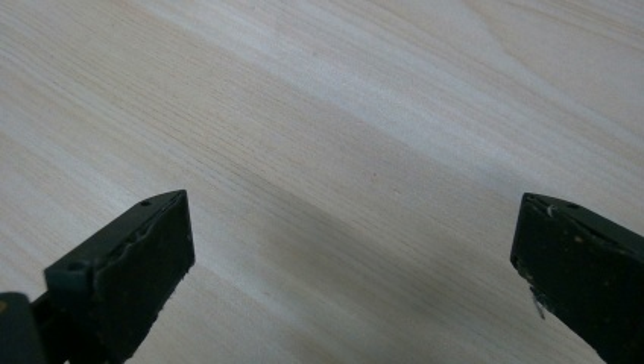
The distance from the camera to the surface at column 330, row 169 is 131 mm.
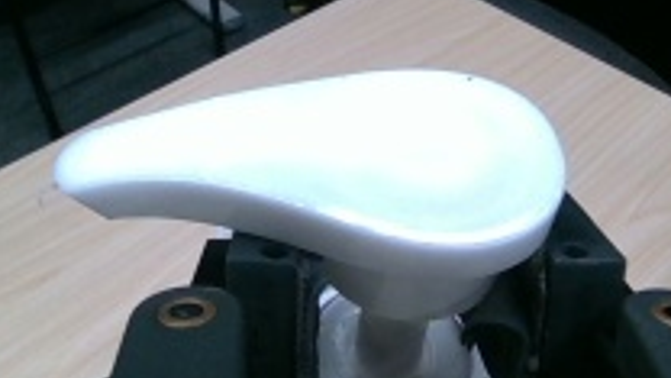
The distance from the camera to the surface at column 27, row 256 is 465 mm.
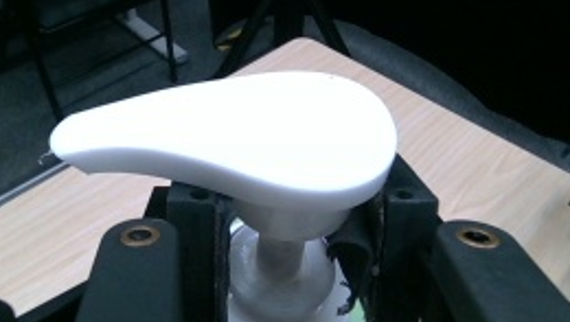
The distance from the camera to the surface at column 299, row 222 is 86 mm.
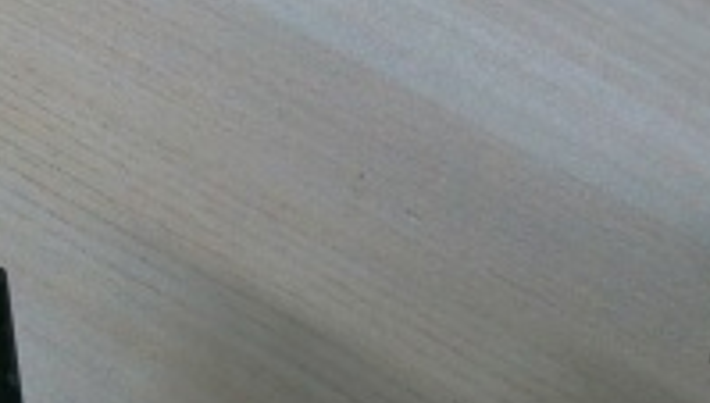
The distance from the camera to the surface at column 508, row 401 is 120 mm.
